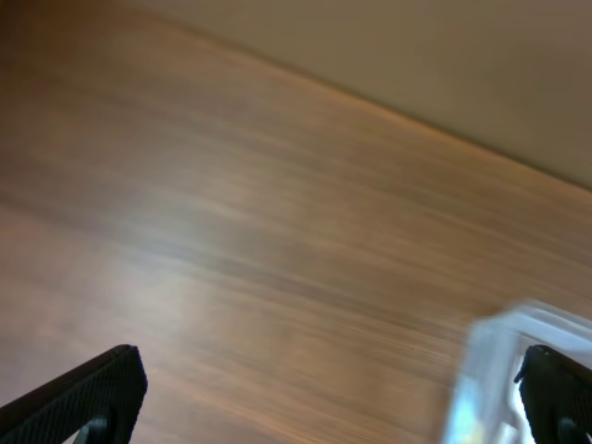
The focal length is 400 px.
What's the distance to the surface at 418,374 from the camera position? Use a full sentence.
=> The surface at 418,374 lies at roughly 15.7 inches from the camera.
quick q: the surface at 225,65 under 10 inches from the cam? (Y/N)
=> N
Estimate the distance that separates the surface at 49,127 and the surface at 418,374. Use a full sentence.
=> The straight-line distance between the surface at 49,127 and the surface at 418,374 is 19.0 inches.
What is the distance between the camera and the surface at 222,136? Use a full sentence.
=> The distance from the camera to the surface at 222,136 is 18.6 inches.
